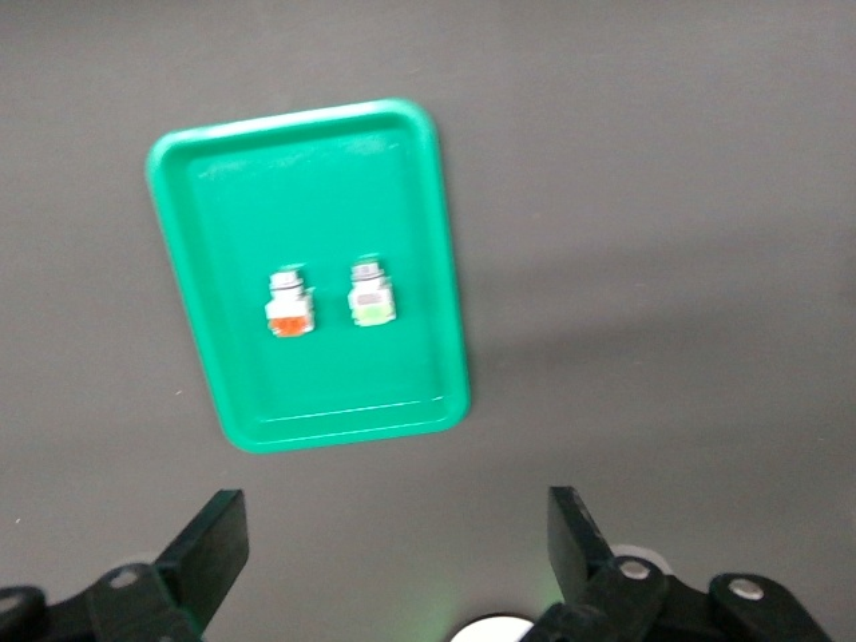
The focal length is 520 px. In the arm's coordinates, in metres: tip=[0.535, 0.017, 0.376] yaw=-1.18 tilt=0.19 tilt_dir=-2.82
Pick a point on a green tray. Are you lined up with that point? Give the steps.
Green tray: at (318, 190)
Spot straight below the gripper: (426, 283)
Error right in the image ≈ -0.102 m
Error up in the image ≈ 0.095 m
Image right, in the arm's axes = (cos(yaw), sin(yaw)) = (cos(-1.18), sin(-1.18)) = (0.381, -0.925)
Image up, in the arm's axes = (-sin(yaw), cos(yaw)) = (0.925, 0.381)
Move = error right × image right + error up × image up = -0.102 × (0.381, -0.925) + 0.095 × (0.925, 0.381) = (0.049, 0.131) m
Target = tip + move = (0.535, 0.017) + (0.049, 0.131) = (0.584, 0.148) m
Length of the move = √(0.049² + 0.131²) = 0.140 m
Lined up (within 0.02 m)? 0.140 ≥ 0.02, so no
